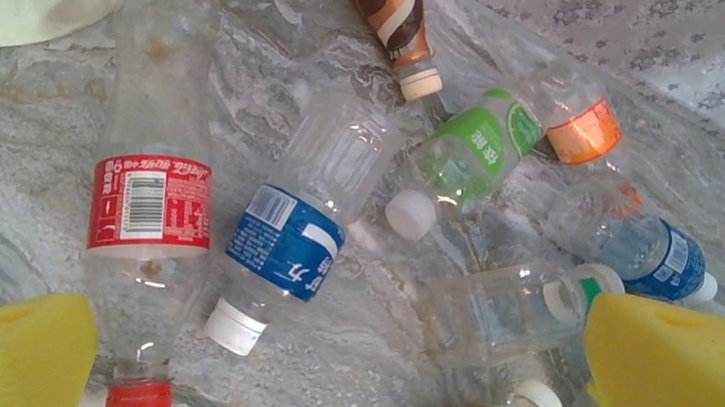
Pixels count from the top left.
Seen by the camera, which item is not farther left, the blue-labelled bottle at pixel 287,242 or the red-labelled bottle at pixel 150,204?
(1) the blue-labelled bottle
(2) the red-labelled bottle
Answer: (1)
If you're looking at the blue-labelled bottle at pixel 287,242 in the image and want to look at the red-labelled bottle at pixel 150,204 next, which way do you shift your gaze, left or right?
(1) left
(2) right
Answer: (1)
